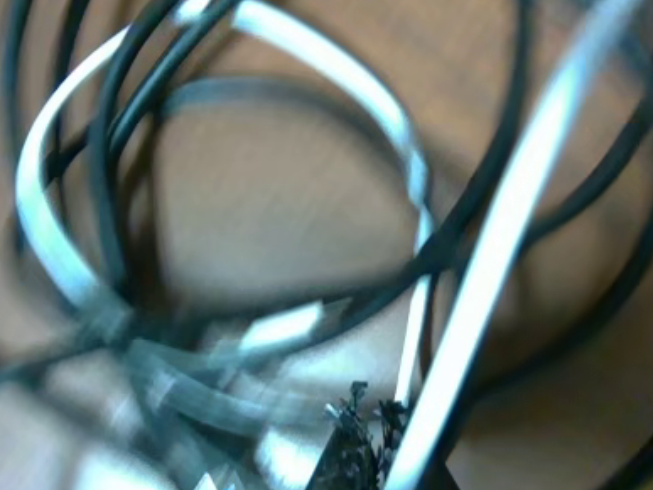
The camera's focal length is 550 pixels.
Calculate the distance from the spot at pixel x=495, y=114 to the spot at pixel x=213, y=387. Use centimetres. around 9.4 centimetres
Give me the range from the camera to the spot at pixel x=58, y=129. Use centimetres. around 15.1 centimetres
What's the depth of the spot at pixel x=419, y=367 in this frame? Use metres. around 0.124 metres
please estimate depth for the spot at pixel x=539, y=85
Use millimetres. around 124 millimetres
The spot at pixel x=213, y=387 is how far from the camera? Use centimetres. around 13.4 centimetres
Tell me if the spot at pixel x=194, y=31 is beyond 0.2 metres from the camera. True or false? false
